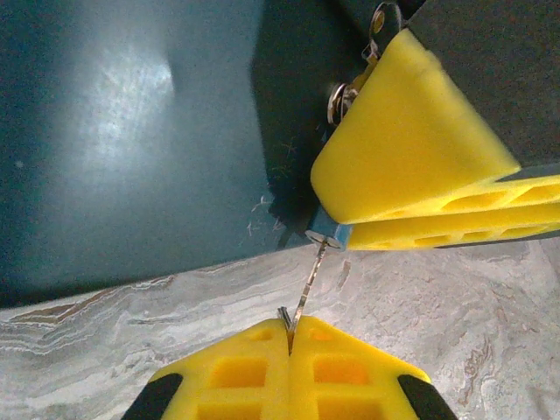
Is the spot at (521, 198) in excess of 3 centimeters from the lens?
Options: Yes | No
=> Yes
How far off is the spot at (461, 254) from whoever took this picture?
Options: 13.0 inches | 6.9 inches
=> 13.0 inches
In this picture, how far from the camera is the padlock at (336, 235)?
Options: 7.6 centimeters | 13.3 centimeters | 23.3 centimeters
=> 7.6 centimeters
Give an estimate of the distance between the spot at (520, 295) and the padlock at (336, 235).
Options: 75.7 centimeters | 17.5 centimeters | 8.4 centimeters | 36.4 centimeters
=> 36.4 centimeters
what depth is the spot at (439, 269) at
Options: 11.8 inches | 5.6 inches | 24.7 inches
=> 11.8 inches
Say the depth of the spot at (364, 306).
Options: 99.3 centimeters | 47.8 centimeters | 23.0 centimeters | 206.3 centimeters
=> 23.0 centimeters
